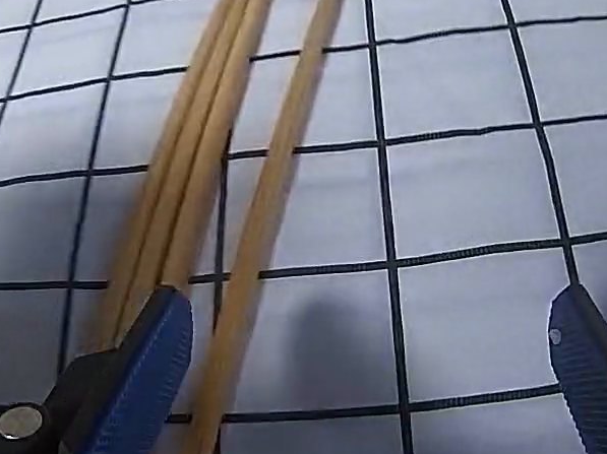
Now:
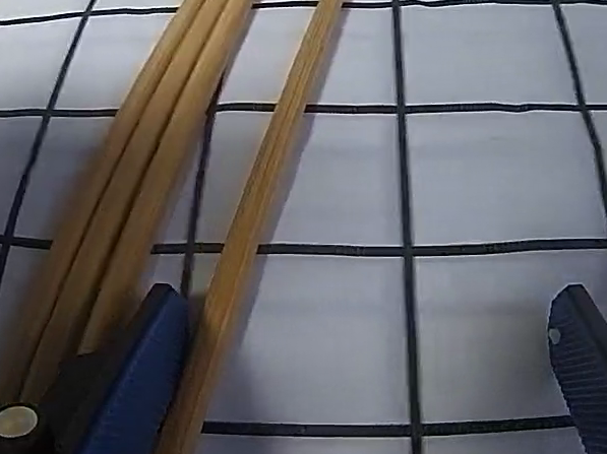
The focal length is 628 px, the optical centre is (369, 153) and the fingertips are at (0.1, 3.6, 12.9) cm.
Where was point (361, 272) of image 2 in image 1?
[351, 285]
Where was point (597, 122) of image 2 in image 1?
[550, 136]
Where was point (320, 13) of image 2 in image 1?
[302, 62]
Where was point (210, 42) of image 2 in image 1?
[218, 96]
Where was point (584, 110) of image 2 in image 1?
[538, 126]
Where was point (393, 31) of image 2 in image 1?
[371, 71]
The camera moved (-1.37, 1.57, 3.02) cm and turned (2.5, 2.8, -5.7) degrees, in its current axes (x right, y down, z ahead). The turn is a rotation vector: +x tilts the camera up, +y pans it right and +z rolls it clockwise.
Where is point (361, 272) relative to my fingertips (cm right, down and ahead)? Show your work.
Same point in image 1: (351, 285)
Lens distortion: small
Corrected for the turn = (351, 285) rotated by (-2.5, -2.8, 5.7) degrees = (305, 310)
Parallax in x = 305 - 361 = -56 px
Pixels from centre = 305 - 369 = -64 px
Depth = (focal length × move right - pixels from centre × move ahead) / parallax = (628 × (-1.37) - (-64) × 3.02) / (-56) = (-860.36 - (-193.28)) / (-56) = -667.08 / (-56) = 11.9 cm
Right of the camera = (x - centre x) × depth / focal length = (361 - 369) × 11.9 / 628 = -0.2 cm
Down from the camera = (y - centre y) × depth / focal length = (272 - 153) × 11.9 / 628 = 2.3 cm
From the fingertips = (right, down, depth) - fingertips = (-0.2, 2.3, 11.9) - (0.1, 3.6, 12.9) = (-0.3, -1.3, -1.0) cm
Between the fingers? maybe
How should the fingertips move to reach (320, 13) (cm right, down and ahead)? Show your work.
Same point in image 1: (302, 62)
Lens distortion: small
Corrected for the turn = (302, 62) rotated by (-2.5, -2.8, 5.7) degrees = (279, 82)
Parallax in y = 82 - 13 = 69 px
Pixels from centre = 82 - 153 = -71 px
Depth = (focal length × move down - pixels from centre × move ahead) / parallax = (628 × 1.57 - (-71) × 3.02) / 69 = (985.96 - (-214.42)) / 69 = 1200.38 / 69 = 17.4 cm
Right of the camera = (x - centre x) × depth / focal length = (320 - 369) × 17.4 / 628 = -1.4 cm
Down from the camera = (y - centre y) × depth / focal length = (13 - 153) × 17.4 / 628 = -3.9 cm
From the fingertips = (right, down, depth) - fingertips = (-1.4, -3.9, 17.4) - (0.1, 3.6, 12.9) = (-1.5, -7.5, 4.5) cm
Between the fingers? no
